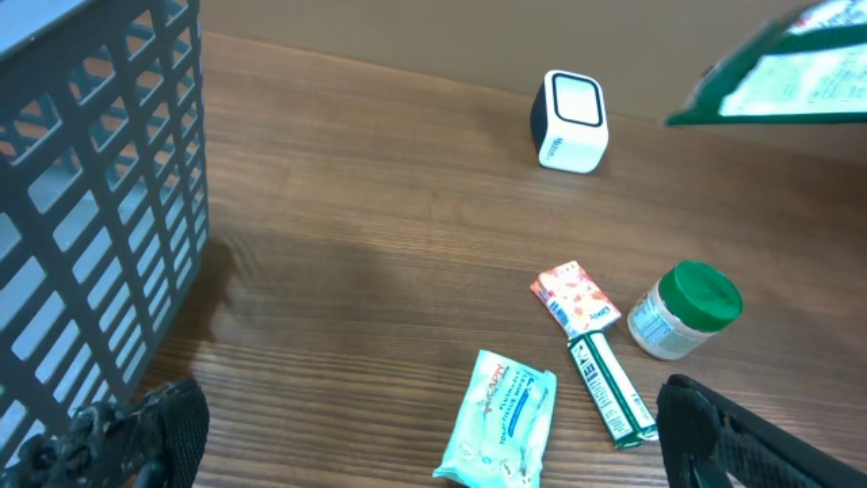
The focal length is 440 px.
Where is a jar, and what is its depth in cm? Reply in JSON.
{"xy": [691, 305], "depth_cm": 37.5}
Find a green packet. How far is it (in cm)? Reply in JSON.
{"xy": [627, 418], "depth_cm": 35.6}
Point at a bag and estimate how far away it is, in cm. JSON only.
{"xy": [492, 458], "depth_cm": 30.8}
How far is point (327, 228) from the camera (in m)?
0.452
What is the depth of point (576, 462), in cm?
35.0
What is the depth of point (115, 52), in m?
0.174
